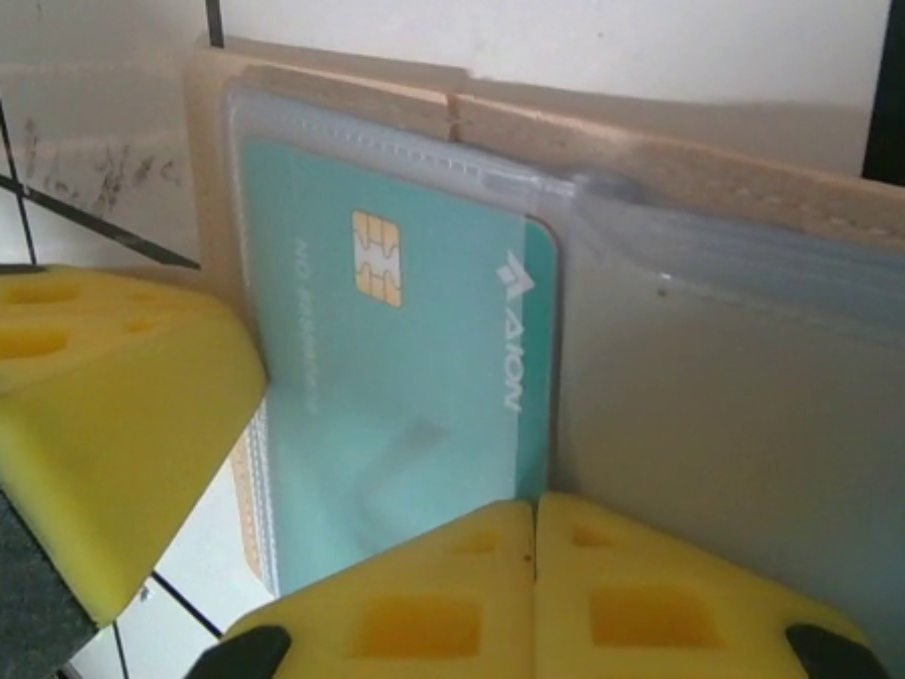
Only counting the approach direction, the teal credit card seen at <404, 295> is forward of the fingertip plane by 0.7 inches.
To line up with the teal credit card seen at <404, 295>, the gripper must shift left.
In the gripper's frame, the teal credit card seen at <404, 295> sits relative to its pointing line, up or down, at 0.9 inches up.
